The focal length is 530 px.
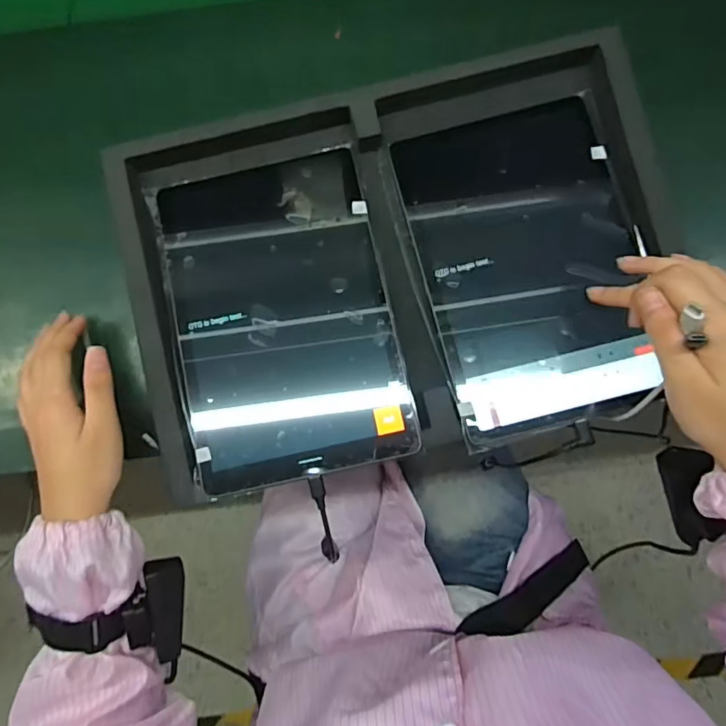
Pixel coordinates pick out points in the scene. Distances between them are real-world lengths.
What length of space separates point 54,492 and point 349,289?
25.9 centimetres

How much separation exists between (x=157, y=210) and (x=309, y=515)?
0.34 meters

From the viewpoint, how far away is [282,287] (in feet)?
1.37

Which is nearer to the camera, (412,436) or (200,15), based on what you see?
(412,436)

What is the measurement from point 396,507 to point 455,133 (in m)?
0.39

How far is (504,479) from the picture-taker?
1.972ft

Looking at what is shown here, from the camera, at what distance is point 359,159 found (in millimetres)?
439

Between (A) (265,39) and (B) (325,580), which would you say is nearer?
(A) (265,39)

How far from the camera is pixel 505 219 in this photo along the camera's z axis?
0.42 meters

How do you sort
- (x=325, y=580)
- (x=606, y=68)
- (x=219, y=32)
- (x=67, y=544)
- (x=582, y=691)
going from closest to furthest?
(x=582, y=691) < (x=67, y=544) < (x=606, y=68) < (x=219, y=32) < (x=325, y=580)

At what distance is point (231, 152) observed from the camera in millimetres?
451

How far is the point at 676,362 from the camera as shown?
306 millimetres

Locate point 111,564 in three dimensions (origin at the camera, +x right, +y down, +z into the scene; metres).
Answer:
(-0.174, 0.139, 0.365)

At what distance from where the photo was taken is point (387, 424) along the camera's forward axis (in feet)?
1.30

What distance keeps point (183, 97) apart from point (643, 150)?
1.254 feet

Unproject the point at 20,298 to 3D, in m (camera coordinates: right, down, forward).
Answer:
(-0.300, -0.057, 0.463)

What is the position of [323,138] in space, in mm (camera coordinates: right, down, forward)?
(-33, -190, 446)

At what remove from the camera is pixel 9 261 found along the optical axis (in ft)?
1.52

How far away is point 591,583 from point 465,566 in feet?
0.48

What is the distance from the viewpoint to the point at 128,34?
1.487 ft

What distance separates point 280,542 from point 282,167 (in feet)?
1.28

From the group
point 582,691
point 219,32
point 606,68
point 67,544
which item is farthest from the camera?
point 219,32

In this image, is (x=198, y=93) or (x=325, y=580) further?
(x=325, y=580)
